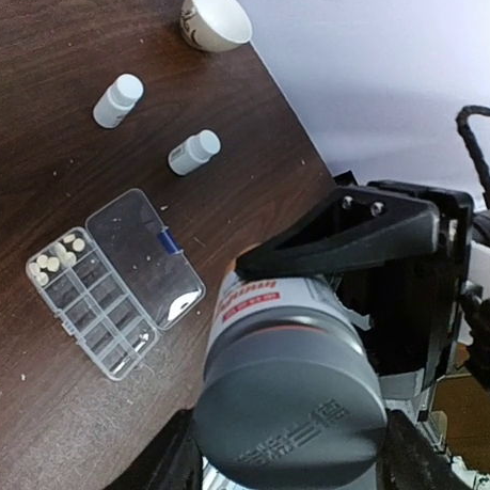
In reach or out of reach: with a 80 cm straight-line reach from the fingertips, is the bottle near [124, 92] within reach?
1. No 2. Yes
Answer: 2
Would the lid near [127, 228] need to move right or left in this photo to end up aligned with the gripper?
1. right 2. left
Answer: 1
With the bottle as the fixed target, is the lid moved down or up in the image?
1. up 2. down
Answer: 1
